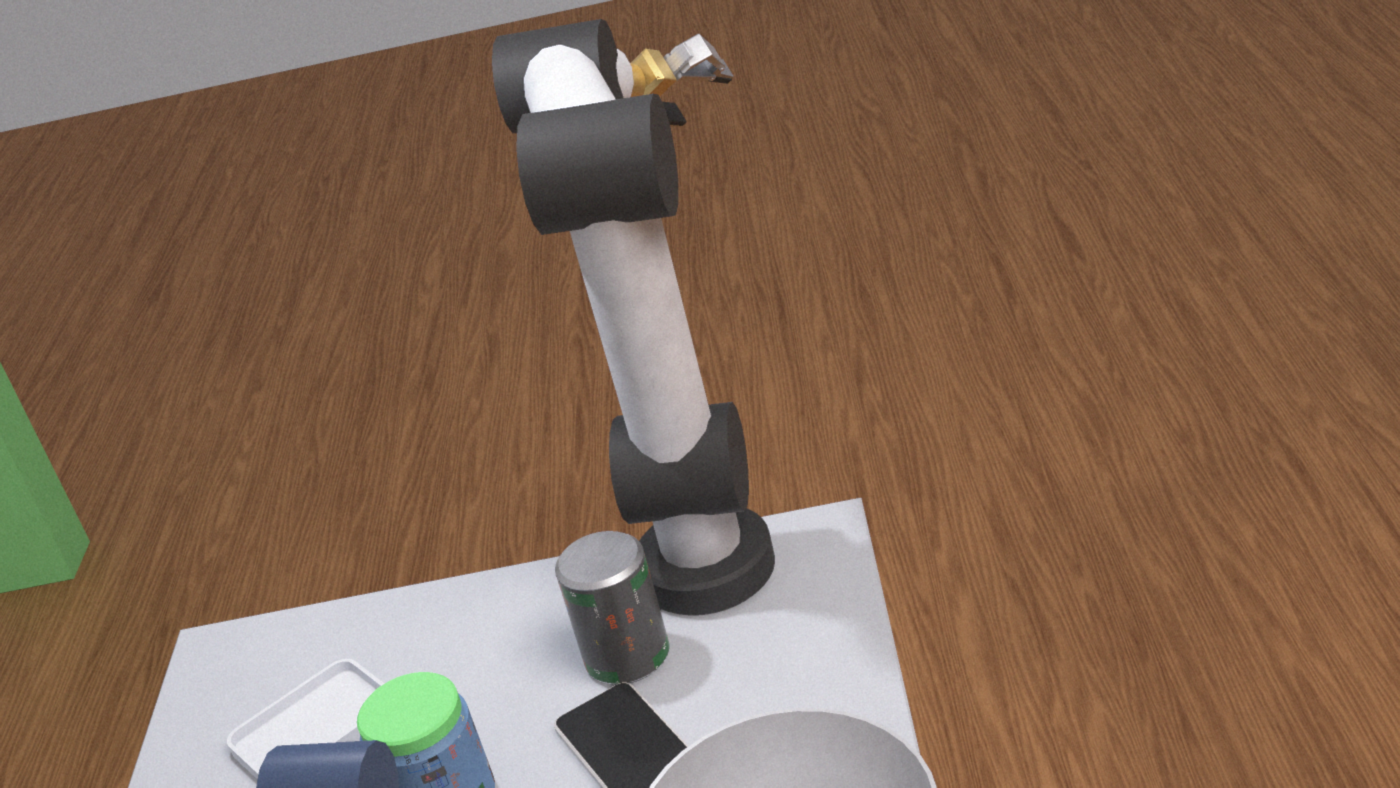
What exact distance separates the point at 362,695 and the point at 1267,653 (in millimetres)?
1483

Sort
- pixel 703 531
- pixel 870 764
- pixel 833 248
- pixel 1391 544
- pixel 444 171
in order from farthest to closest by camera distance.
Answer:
pixel 444 171, pixel 833 248, pixel 1391 544, pixel 703 531, pixel 870 764

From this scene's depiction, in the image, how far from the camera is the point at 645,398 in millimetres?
1342

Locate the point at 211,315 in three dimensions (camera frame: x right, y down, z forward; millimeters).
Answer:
(-1193, -192, 4071)

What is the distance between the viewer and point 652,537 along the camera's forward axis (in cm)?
148.9

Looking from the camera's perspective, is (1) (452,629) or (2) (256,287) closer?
(1) (452,629)

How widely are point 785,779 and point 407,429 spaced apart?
2.35 metres

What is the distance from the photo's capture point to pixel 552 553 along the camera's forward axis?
116.79 inches

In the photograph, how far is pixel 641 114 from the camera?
3.983 feet

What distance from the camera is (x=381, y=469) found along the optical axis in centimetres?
331.8

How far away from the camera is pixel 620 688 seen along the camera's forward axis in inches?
53.89

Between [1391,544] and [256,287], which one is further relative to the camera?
[256,287]

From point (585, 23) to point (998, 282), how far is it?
2.04 metres

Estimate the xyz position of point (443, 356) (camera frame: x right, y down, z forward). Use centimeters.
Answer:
(-56.3, -8.2, 365.9)

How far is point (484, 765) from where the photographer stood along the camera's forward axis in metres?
1.29

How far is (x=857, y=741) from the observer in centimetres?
114.6

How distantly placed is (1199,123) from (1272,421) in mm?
1219
